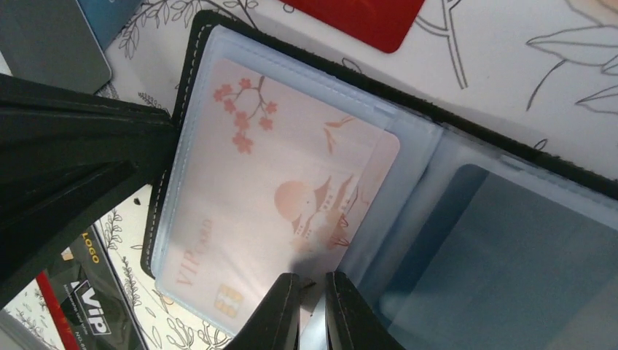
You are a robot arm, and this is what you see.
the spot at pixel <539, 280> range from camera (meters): 0.074
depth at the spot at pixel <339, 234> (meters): 0.085
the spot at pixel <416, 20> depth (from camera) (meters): 0.076
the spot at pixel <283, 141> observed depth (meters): 0.084
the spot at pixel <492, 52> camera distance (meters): 0.072
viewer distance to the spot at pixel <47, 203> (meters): 0.090
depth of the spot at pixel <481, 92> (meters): 0.075
